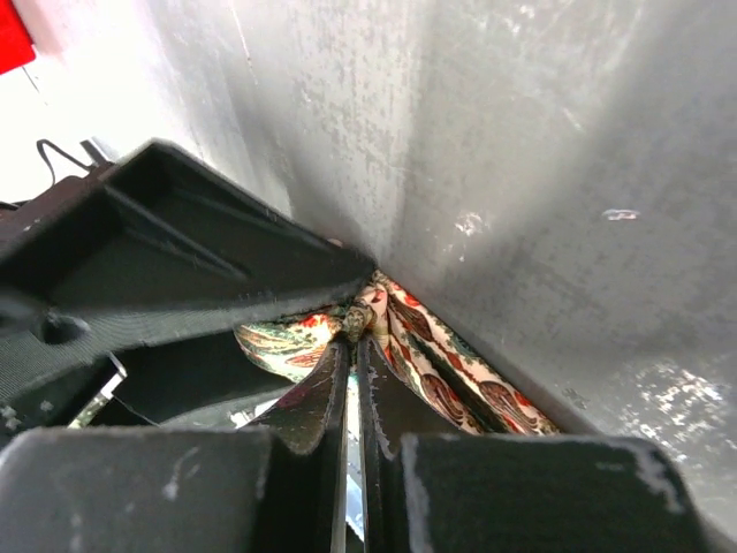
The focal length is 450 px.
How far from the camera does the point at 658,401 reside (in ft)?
0.262

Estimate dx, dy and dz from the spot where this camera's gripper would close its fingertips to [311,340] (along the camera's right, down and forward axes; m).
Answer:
(-0.014, -0.002, -0.011)

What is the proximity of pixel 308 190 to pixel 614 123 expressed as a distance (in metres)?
0.099

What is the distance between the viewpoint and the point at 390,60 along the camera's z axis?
0.082m

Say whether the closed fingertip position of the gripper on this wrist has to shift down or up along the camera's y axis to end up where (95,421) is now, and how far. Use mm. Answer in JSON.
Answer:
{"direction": "down", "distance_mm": 29}

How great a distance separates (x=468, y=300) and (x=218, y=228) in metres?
0.077

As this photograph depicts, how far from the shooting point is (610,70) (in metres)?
0.055

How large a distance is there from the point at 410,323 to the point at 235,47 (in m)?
0.092

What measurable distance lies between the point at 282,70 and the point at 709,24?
9.2 cm

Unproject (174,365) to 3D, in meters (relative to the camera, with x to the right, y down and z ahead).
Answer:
(-0.071, 0.031, 0.165)

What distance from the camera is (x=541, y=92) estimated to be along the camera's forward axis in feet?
0.207

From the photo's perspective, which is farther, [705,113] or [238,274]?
[238,274]

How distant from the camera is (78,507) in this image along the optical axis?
31 millimetres

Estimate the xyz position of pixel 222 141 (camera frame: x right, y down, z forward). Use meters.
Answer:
(-0.057, -0.055, 0.177)

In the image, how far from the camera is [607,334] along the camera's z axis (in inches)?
3.16

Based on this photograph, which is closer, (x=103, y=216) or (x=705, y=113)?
(x=705, y=113)

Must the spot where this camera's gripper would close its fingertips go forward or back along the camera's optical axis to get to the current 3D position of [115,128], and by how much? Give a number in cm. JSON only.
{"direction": "forward", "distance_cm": 19.7}

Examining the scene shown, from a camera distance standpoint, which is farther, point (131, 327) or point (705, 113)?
point (131, 327)

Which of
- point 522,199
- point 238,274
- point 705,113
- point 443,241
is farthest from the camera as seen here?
point 238,274

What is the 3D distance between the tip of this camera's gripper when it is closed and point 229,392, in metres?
0.050

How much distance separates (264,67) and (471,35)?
2.78 inches

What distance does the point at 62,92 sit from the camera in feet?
1.538

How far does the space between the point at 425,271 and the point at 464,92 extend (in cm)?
5.1

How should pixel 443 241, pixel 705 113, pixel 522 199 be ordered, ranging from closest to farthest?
pixel 705 113, pixel 522 199, pixel 443 241

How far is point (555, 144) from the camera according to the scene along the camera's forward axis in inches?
2.61

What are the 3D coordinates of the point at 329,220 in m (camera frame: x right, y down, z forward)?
(-0.012, -0.019, 0.143)

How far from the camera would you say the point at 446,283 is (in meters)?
0.112
